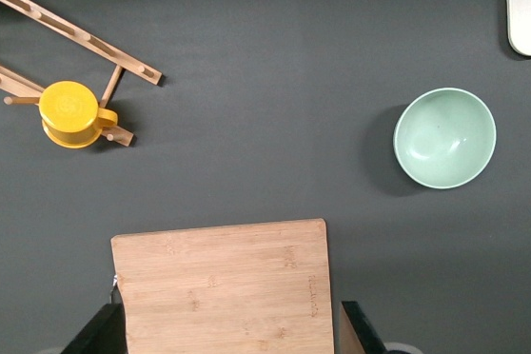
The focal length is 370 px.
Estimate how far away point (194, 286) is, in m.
0.572
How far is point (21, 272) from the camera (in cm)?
59.2
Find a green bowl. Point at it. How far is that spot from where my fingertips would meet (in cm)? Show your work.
Where the fingertips would meet: at (233, 326), depth: about 16.4 cm
Green bowl: at (445, 134), depth: about 53.5 cm
Forward = object depth - fingertip depth = 53.5 - 16.4 = 37.1 cm
Right of the fingertips: about 28.6 cm
Down from the fingertips: about -13.8 cm
Total distance = sqrt(forward^2 + right^2 + down^2) = sqrt(37.1^2 + 28.6^2 + (-13.8)^2) = 48.8 cm
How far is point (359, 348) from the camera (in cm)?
12.0
